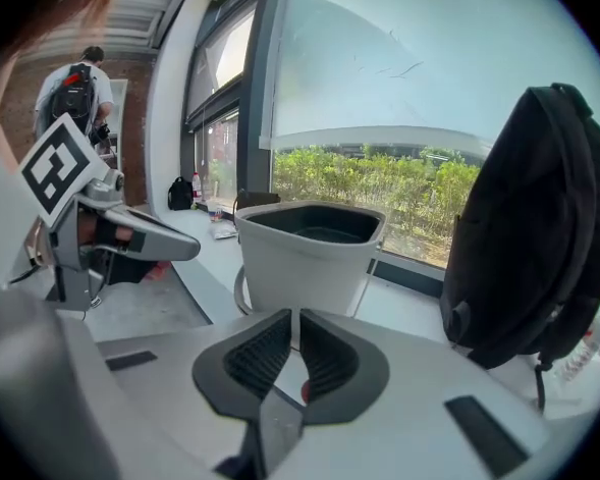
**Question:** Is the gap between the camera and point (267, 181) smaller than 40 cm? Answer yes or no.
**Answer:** No.

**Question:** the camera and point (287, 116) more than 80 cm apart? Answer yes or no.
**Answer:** No.

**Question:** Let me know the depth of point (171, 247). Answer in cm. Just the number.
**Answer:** 11.7

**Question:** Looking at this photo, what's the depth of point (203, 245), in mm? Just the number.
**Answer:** 499

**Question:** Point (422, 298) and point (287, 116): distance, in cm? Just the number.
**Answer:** 72.2

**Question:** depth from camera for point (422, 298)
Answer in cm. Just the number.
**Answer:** 31.3

